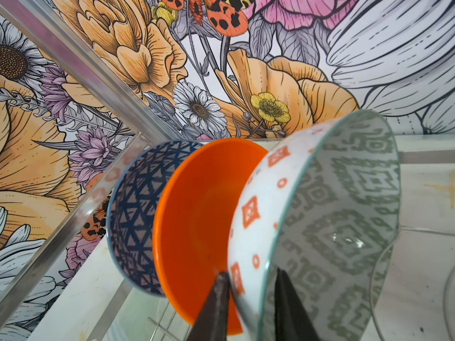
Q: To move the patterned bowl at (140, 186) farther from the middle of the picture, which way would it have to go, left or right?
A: left
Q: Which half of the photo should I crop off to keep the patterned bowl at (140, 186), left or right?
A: right
